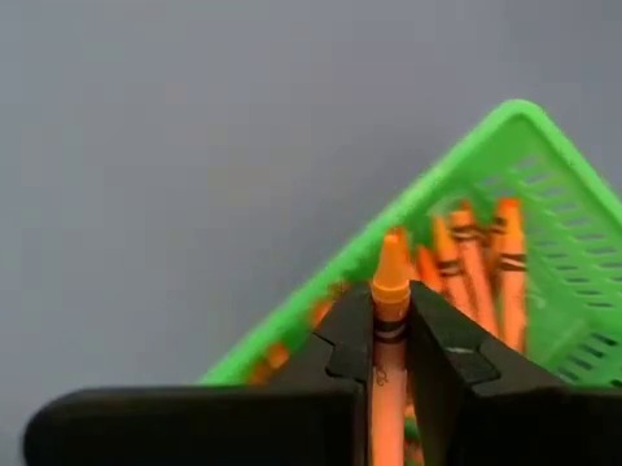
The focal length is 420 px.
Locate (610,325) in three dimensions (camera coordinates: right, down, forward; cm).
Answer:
(12.6, 3.9, 16.4)

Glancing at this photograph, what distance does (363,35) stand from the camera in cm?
18.2

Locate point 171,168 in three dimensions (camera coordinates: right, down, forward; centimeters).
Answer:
(-5.9, -2.8, 18.7)

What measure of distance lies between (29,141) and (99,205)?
40 mm

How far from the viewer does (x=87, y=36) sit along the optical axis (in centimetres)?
18.7

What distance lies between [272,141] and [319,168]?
2.3 centimetres

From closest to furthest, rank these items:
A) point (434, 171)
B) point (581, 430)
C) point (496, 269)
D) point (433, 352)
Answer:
point (581, 430) → point (433, 352) → point (434, 171) → point (496, 269)

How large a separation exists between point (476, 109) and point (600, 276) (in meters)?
0.086

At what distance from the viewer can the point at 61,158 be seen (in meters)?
0.189

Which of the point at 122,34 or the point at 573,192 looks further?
the point at 122,34

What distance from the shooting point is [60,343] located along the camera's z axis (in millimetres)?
190

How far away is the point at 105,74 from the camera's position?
187mm

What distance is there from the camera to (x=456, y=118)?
18.1 cm

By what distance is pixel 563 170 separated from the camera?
5.07 inches

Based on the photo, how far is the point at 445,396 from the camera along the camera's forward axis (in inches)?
2.79

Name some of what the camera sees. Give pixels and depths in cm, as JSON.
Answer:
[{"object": "orange crayon", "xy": [389, 288], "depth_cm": 9.0}, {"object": "green tray", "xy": [586, 280], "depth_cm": 15.9}]

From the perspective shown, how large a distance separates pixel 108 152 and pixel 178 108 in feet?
0.116

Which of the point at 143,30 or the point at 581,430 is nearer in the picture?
the point at 581,430
